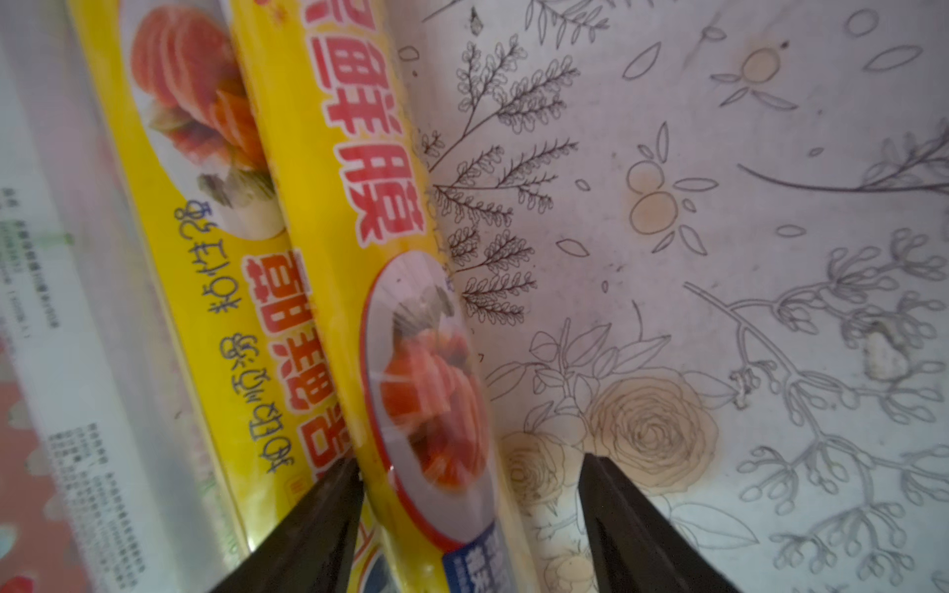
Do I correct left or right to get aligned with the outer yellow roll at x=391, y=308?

Left

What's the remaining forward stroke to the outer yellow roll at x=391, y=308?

0.6 cm

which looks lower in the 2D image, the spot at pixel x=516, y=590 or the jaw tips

The spot at pixel x=516, y=590

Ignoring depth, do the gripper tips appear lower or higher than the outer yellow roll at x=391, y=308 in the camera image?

Lower

